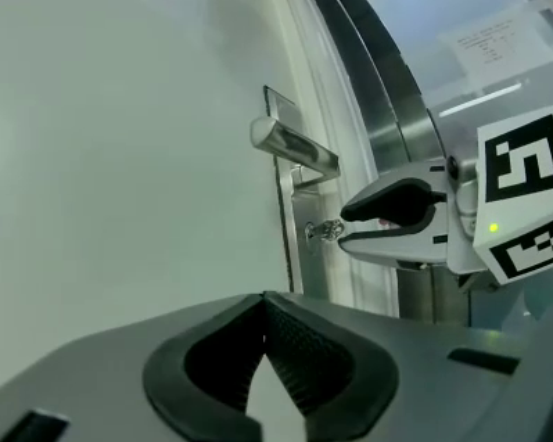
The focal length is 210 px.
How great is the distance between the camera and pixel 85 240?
0.095 m

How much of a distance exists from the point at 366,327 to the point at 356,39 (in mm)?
896

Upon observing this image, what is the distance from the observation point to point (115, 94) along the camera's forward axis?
11.0 cm

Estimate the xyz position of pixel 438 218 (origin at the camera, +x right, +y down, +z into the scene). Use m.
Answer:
(0.127, 0.001, 0.144)

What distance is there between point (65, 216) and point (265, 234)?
163mm

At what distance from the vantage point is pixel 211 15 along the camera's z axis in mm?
188

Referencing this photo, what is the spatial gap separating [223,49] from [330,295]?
1.129ft

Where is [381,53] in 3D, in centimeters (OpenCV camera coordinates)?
(39.7, -59.0, 57.4)

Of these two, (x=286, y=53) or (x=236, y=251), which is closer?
(x=236, y=251)

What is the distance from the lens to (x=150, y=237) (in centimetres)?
12.6

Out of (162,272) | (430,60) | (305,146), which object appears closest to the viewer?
(162,272)

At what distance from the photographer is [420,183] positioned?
0.552ft

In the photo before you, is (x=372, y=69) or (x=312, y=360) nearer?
(x=312, y=360)

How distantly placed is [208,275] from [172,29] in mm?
243

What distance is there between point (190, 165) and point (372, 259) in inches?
6.96

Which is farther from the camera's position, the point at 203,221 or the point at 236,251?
the point at 236,251

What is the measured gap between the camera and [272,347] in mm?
103

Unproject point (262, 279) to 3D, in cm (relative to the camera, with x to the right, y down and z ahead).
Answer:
(-1.3, 5.5, 19.7)

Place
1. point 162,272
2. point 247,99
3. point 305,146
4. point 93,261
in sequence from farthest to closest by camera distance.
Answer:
1. point 247,99
2. point 305,146
3. point 162,272
4. point 93,261

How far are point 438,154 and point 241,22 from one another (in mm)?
606

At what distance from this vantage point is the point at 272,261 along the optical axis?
0.210 meters

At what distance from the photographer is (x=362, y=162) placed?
0.335m

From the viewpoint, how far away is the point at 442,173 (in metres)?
0.155
